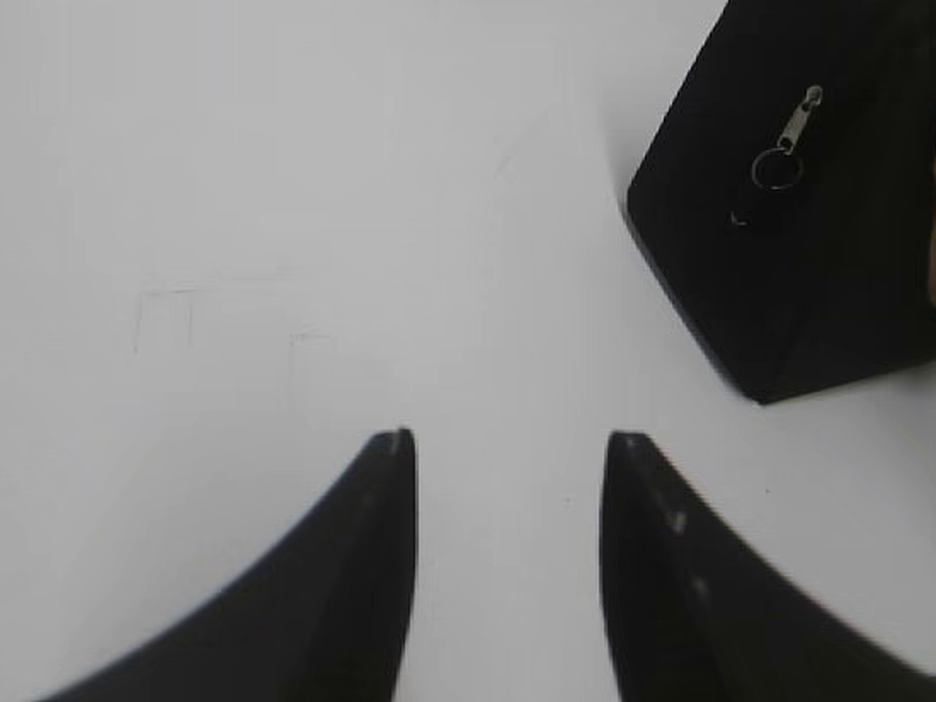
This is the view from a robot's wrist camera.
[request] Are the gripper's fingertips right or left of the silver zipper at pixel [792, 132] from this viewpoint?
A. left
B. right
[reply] A. left
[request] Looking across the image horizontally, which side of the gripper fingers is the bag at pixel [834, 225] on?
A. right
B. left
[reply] A. right
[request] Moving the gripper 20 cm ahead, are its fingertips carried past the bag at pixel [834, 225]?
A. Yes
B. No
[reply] B. No
